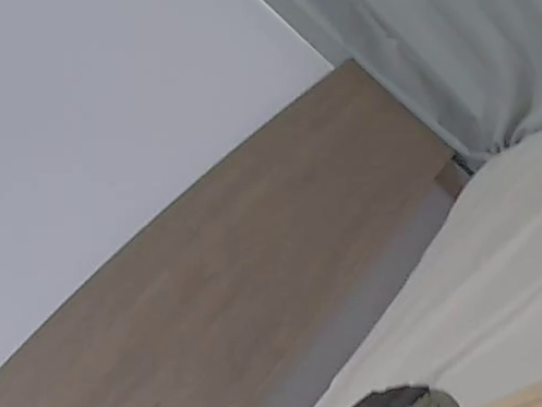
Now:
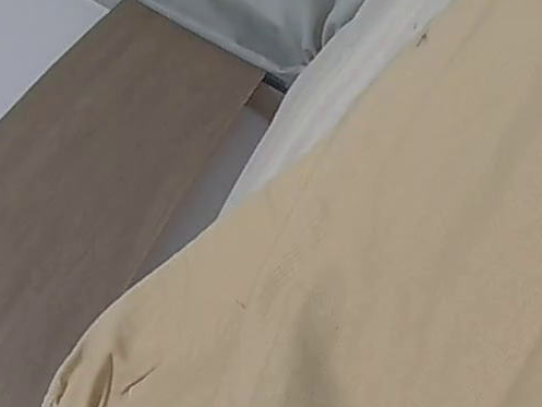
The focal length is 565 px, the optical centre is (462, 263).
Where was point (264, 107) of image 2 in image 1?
[448, 183]
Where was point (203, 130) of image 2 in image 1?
[398, 192]
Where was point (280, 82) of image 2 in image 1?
[465, 164]
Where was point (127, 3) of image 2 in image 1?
[349, 64]
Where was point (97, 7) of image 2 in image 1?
[324, 61]
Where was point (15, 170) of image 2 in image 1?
[243, 194]
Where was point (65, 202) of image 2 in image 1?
[281, 231]
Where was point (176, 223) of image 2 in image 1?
[365, 268]
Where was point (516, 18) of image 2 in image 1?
out of view
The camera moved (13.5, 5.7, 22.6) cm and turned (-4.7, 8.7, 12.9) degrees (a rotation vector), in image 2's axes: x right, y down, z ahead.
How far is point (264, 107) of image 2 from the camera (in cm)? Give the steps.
Match in image 1: (448, 183)
Lens distortion: too large to triangulate
Depth by eye ≈ 126.8 cm
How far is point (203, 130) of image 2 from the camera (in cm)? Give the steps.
Match in image 1: (398, 192)
Lens distortion: too large to triangulate
Depth by eye ≈ 112.7 cm
